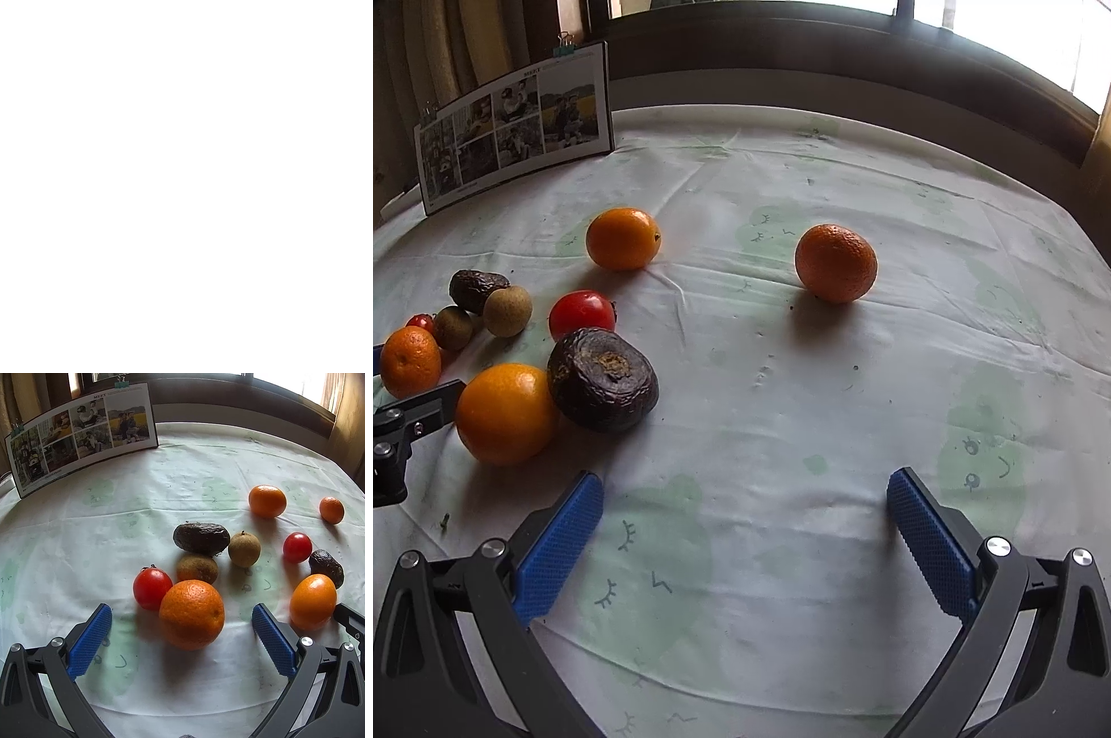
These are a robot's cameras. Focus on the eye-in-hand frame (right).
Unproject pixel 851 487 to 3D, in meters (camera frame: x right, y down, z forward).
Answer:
(0.038, 0.041, 0.112)

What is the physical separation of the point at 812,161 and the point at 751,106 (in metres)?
0.145

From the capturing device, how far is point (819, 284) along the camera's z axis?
0.497 feet

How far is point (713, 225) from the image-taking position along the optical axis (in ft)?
0.668

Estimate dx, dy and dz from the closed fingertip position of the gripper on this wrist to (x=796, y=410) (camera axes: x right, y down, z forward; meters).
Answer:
(0.019, -0.023, 0.001)

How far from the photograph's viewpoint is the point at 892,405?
130 mm

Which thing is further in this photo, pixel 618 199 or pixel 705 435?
pixel 618 199

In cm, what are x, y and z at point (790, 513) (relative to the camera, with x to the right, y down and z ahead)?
(1.6, 4.7, 10.7)

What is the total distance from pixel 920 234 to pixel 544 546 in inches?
10.21

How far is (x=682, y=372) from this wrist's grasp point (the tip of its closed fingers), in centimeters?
4.7

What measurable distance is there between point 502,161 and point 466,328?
0.296m

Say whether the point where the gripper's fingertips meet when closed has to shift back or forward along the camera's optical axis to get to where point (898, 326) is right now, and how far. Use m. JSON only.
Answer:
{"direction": "forward", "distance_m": 0.026}

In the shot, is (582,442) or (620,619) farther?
(582,442)

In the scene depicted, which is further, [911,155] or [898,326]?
[911,155]

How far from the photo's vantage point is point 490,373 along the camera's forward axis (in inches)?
4.07

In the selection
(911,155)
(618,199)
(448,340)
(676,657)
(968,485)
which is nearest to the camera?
(676,657)

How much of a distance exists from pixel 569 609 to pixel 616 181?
0.985 ft

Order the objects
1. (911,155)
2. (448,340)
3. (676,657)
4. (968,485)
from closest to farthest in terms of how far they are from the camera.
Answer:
1. (676,657)
2. (968,485)
3. (448,340)
4. (911,155)

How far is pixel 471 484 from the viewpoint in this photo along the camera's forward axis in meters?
0.109

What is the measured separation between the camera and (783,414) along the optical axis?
0.129 meters

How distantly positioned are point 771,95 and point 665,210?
513 mm

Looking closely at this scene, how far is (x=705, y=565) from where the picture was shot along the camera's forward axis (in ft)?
0.320

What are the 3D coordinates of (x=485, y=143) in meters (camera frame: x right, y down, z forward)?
(-0.306, -0.271, 0.267)

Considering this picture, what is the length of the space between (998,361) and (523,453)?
213 millimetres

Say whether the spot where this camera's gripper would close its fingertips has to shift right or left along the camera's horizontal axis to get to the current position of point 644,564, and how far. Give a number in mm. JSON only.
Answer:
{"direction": "left", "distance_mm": 34}

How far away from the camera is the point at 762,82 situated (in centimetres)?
49.5

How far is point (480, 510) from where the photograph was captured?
104 mm
